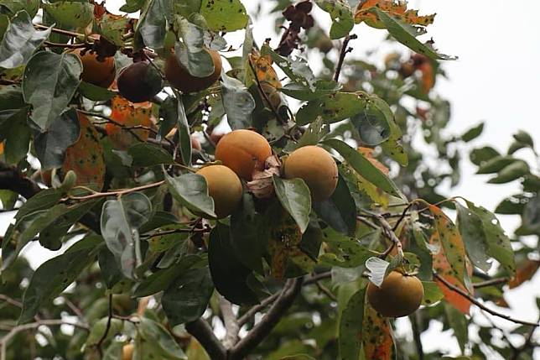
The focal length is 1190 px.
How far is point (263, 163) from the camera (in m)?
0.89
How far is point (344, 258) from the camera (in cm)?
99.4
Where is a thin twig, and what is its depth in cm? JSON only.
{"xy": [115, 192], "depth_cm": 86.7}
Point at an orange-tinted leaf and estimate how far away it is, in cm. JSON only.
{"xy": [449, 242], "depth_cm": 106.8}
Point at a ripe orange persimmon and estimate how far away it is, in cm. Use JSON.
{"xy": [396, 294], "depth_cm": 93.9}
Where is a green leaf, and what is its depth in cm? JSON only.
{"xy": [125, 229], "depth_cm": 81.3}
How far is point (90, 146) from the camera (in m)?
1.01
